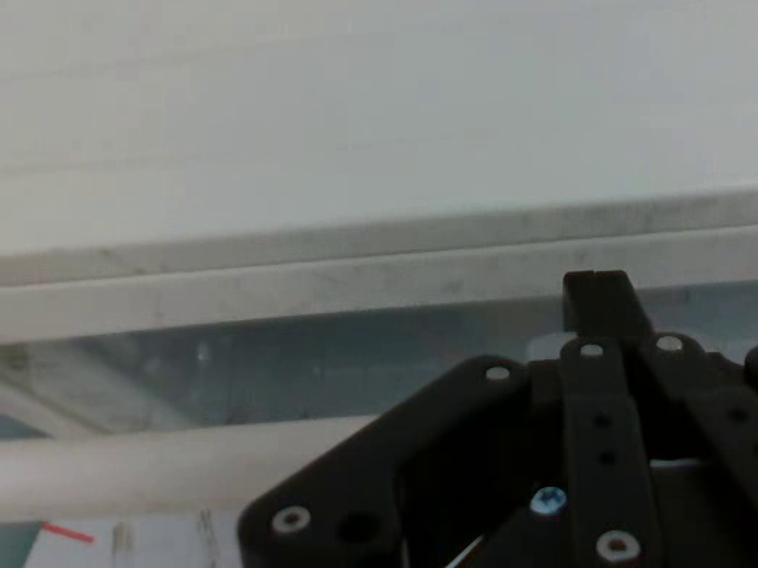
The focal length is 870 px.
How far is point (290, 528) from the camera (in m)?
0.106
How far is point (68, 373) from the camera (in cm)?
28.3
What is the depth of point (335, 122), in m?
0.212
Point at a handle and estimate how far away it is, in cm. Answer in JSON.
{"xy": [147, 473], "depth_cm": 19.6}
